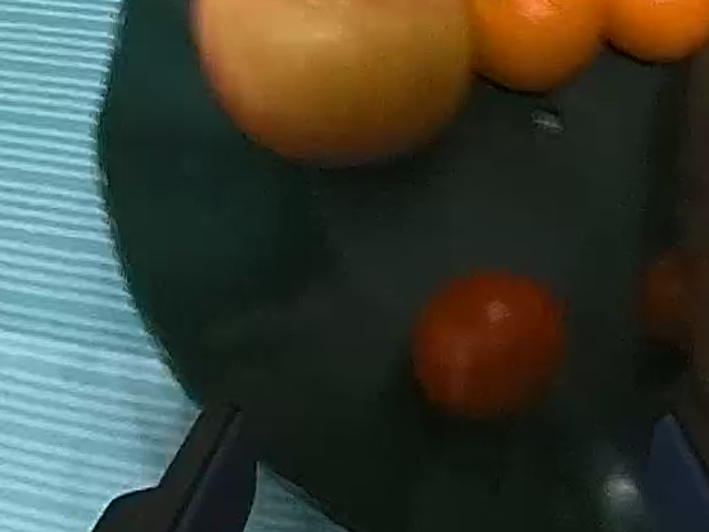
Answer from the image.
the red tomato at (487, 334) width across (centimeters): 3.4
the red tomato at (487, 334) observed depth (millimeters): 171
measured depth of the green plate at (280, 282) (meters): 0.187
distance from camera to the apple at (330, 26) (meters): 0.154
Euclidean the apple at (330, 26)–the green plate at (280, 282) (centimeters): 6.5
